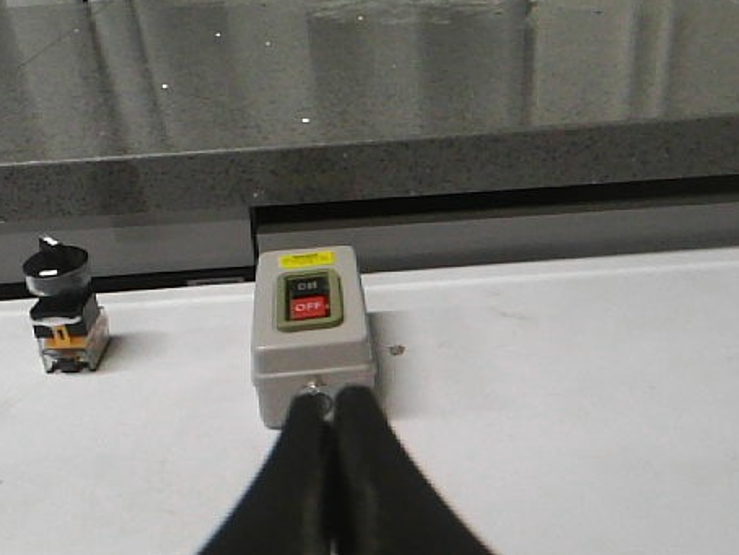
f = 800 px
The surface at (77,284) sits 17.0 in from the camera.
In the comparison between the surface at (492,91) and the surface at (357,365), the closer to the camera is the surface at (357,365).
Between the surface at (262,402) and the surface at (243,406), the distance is 1.2 in.
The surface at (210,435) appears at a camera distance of 15.8 in.
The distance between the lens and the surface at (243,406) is 16.6 in.
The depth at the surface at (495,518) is 13.8 in.
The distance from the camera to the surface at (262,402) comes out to 15.5 in.
